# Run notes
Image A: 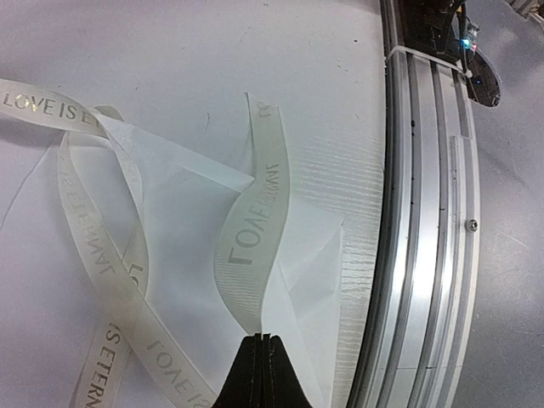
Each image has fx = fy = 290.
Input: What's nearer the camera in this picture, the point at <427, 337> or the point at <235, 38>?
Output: Between the point at <427, 337> and the point at <235, 38>, the one more in the foreground is the point at <427, 337>.
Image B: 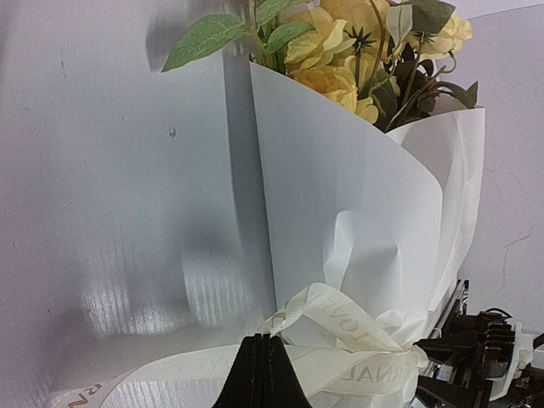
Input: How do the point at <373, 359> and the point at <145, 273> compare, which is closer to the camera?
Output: Measured from the camera, the closer of the point at <373, 359> and the point at <145, 273> is the point at <145, 273>.
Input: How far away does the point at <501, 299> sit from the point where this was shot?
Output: The range from the camera to the point at <501, 299> is 58.9 cm.
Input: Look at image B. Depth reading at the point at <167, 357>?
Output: The range from the camera to the point at <167, 357> is 12.4 cm.
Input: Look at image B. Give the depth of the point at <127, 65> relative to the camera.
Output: Relative to the camera, the point at <127, 65> sits at a depth of 12.0 cm.
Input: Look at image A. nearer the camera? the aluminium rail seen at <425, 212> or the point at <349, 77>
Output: From the camera's viewpoint, the closer of the aluminium rail seen at <425, 212> and the point at <349, 77> is the aluminium rail seen at <425, 212>.
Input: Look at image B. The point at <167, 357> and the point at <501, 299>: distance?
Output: Between the point at <167, 357> and the point at <501, 299>, the distance is 87.3 cm.
